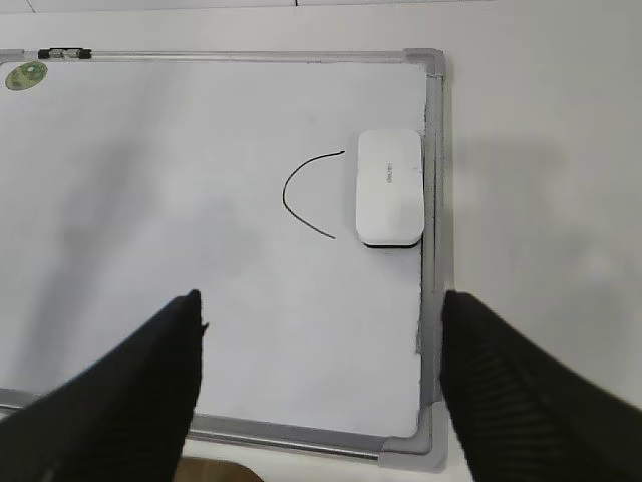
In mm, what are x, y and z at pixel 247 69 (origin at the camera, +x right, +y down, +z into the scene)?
(-94, -189, 611)

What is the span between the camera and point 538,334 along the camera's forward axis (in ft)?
1.310

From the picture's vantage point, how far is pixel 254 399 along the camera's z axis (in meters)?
0.395

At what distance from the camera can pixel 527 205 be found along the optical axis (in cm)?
46.4

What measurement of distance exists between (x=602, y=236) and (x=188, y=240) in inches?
15.02

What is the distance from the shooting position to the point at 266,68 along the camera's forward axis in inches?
23.89

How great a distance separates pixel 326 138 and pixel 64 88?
1.155 feet

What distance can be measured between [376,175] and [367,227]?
5.7 centimetres

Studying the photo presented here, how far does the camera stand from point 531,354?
8.9cm

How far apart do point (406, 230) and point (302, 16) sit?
1.226 ft

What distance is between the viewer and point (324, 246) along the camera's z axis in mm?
460

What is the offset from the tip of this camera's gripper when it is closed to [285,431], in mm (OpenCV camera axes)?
(-28, 136, 261)

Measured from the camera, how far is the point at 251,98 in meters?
0.581

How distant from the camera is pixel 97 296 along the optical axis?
0.460 metres

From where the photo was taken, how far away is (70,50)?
667mm

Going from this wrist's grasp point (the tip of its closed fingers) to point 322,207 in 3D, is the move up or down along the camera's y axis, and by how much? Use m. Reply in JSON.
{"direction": "up", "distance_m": 0.040}

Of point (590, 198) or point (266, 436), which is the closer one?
point (266, 436)

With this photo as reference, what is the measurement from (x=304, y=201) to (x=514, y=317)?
219mm

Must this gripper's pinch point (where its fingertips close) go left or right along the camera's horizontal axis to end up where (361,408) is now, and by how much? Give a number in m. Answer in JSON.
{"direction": "right", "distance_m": 0.031}

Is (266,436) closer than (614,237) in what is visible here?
Yes

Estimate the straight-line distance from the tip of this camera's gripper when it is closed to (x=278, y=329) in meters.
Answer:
0.311

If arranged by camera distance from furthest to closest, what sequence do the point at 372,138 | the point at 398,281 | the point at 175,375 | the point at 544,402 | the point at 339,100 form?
the point at 339,100 → the point at 372,138 → the point at 398,281 → the point at 175,375 → the point at 544,402

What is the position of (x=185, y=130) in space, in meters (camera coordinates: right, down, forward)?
(-0.158, -0.106, 0.565)

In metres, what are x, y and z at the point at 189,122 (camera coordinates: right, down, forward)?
(-0.155, -0.116, 0.571)

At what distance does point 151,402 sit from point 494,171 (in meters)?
0.456

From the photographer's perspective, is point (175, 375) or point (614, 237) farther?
point (614, 237)

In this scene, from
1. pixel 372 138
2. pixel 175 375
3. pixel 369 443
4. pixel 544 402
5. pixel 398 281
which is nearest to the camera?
pixel 544 402
